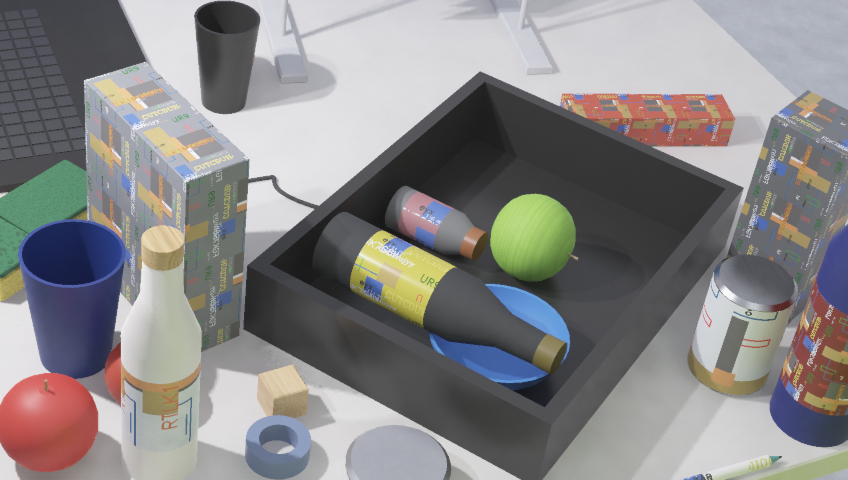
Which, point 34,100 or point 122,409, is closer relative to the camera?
point 122,409

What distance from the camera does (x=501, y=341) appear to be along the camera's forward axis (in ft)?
4.243

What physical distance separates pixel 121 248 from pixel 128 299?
0.126 metres

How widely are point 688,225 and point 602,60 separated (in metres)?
0.319

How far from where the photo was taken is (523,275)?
142.9 cm

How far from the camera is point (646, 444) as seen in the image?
132.0cm

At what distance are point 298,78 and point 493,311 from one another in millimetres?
482

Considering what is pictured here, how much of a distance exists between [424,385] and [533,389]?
0.121m

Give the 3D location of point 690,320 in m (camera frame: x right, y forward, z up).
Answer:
(0.251, 1.451, -0.076)

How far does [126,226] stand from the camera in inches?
52.19

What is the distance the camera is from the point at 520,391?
1.347 m

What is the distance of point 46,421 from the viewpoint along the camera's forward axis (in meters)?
1.173

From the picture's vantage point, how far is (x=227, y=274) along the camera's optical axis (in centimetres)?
130.3

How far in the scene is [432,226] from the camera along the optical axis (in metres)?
1.453

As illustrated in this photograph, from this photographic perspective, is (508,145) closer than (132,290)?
No

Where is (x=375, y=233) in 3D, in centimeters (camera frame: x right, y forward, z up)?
(-4.2, 133.8, 0.6)

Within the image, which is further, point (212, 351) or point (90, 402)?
point (212, 351)

